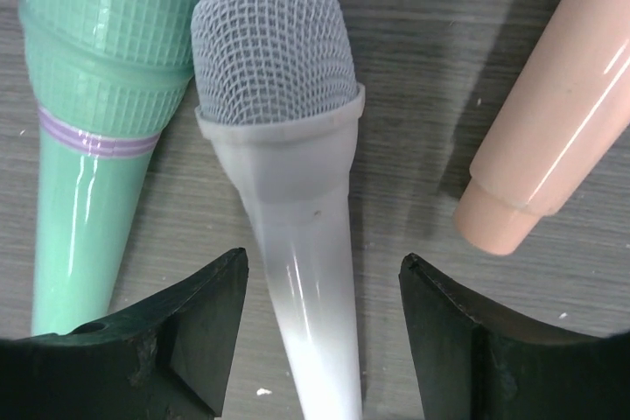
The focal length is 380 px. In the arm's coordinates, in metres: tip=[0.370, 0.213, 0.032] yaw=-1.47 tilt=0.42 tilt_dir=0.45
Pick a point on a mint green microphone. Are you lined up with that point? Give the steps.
Mint green microphone: at (108, 52)
Going straight down, the gripper lands at: (322, 260)
Offset right in the picture ~ -0.050 m
Offset up in the picture ~ 0.077 m
Picture right, in the arm's axes = (cos(yaw), sin(yaw)) = (cos(-1.47), sin(-1.47)) = (0.101, -0.995)
Picture up, in the arm's axes = (-sin(yaw), cos(yaw)) = (0.995, 0.101)
Move = offset right * picture right + offset up * picture up = -0.050 * (0.101, -0.995) + 0.077 * (0.995, 0.101) = (0.072, 0.058) m
Goal = tip + move = (0.370, 0.213) + (0.072, 0.058) = (0.442, 0.271) m
Distance to move = sqrt(0.072**2 + 0.058**2) = 0.092 m
Lined up (within 0.02 m)? 0.092 >= 0.02, so no
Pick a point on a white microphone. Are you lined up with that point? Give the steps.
White microphone: at (278, 113)
Going straight down, the gripper lands at: (322, 260)
Offset right in the picture ~ -0.006 m
Offset up in the picture ~ 0.064 m
Picture right, in the arm's axes = (cos(yaw), sin(yaw)) = (cos(-1.47), sin(-1.47)) = (0.101, -0.995)
Picture up, in the arm's axes = (-sin(yaw), cos(yaw)) = (0.995, 0.101)
Move = offset right * picture right + offset up * picture up = -0.006 * (0.101, -0.995) + 0.064 * (0.995, 0.101) = (0.063, 0.012) m
Goal = tip + move = (0.370, 0.213) + (0.063, 0.012) = (0.433, 0.225) m
Distance to move = sqrt(0.063**2 + 0.012**2) = 0.064 m
Lined up (within 0.02 m)? 0.064 >= 0.02, so no
